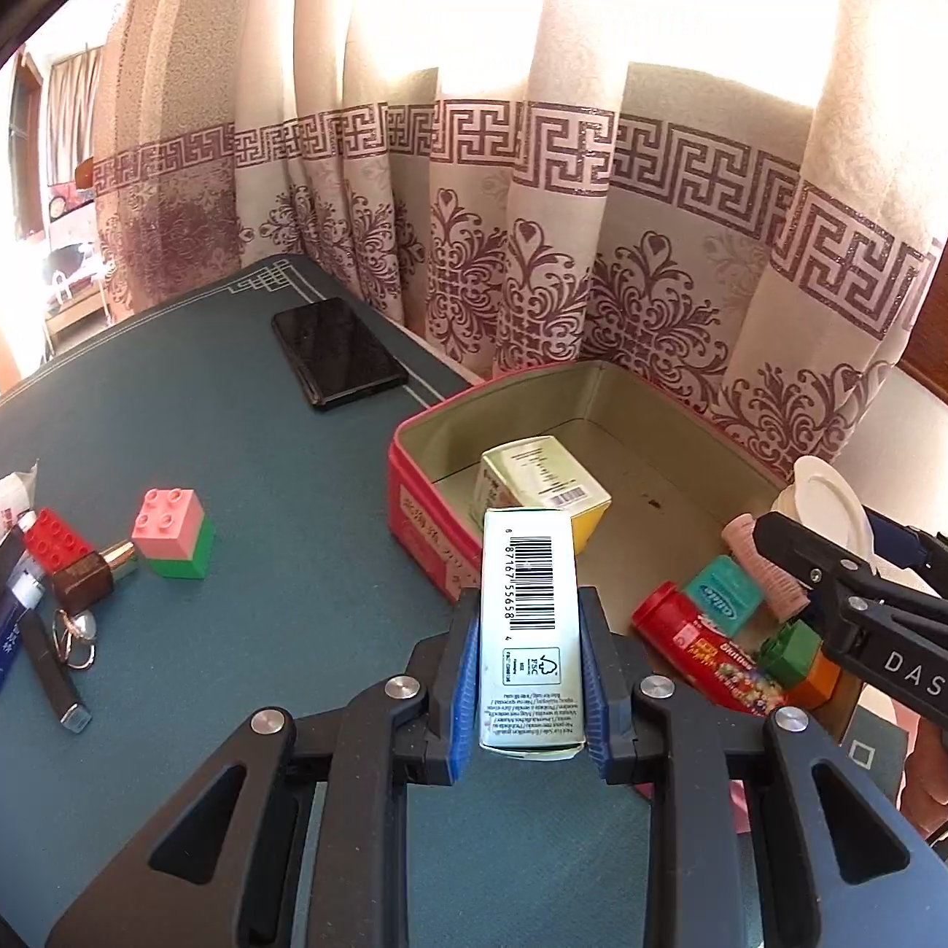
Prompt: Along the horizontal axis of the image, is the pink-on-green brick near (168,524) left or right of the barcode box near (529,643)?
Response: Left.

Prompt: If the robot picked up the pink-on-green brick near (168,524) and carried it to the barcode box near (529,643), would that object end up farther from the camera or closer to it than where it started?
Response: Closer.

